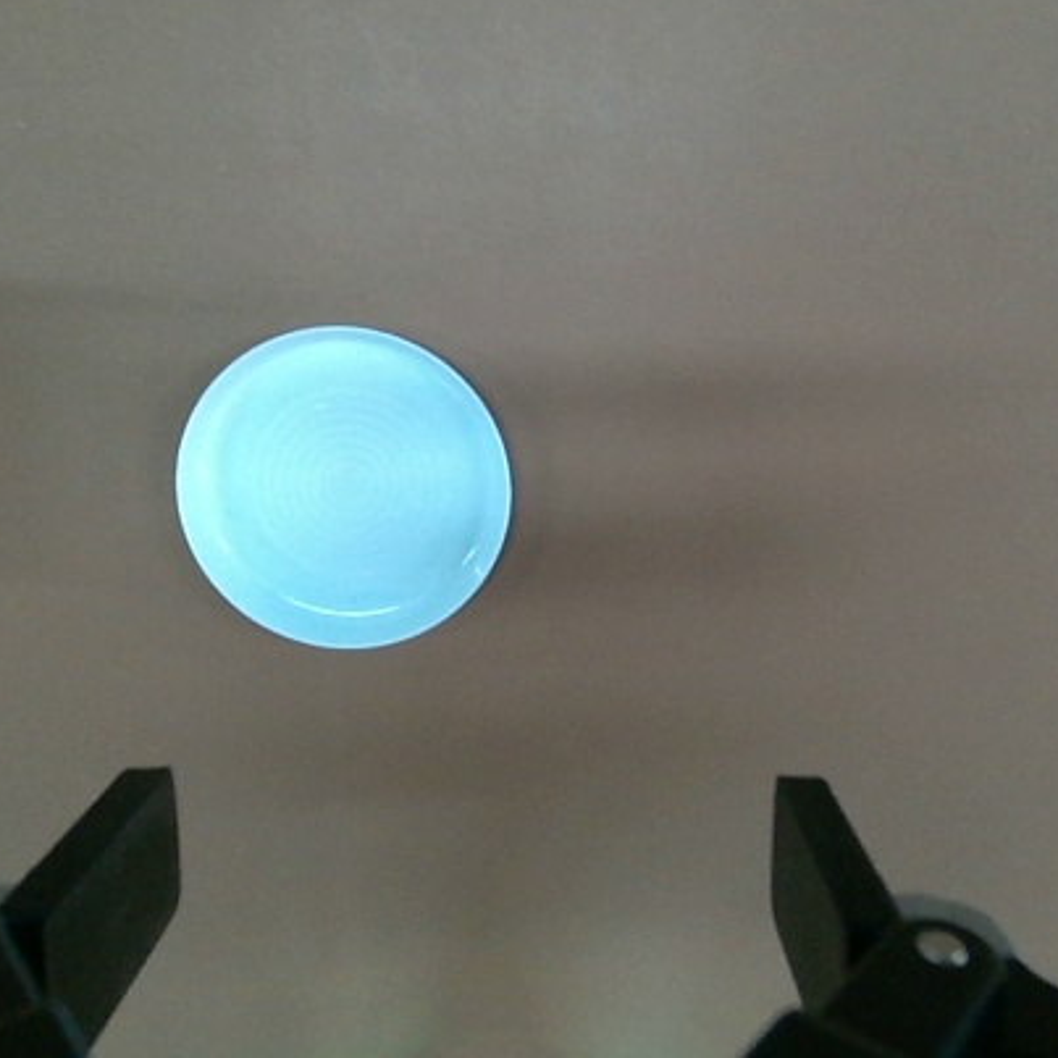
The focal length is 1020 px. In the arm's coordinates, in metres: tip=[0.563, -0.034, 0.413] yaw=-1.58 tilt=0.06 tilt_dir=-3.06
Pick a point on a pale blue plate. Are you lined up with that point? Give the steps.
Pale blue plate: pixel (345, 473)
Spot straight below the gripper: (521, 408)
Error right in the image ≈ -0.101 m
Error up in the image ≈ -0.036 m
Image right, in the arm's axes = (cos(yaw), sin(yaw)) = (cos(-1.58), sin(-1.58)) = (-0.009, -1.000)
Image up, in the arm's axes = (-sin(yaw), cos(yaw)) = (1.000, -0.009)
Move = error right × image right + error up × image up = -0.101 × (-0.009, -1.000) + (-0.036) × (1.000, -0.009) = (-0.035, 0.101) m
Target = tip + move = (0.563, -0.034) + (-0.035, 0.101) = (0.528, 0.067) m
Length of the move = √((-0.035)² + 0.101²) = 0.107 m
Lined up (within 0.02 m)? 0.107 ≥ 0.02, so no
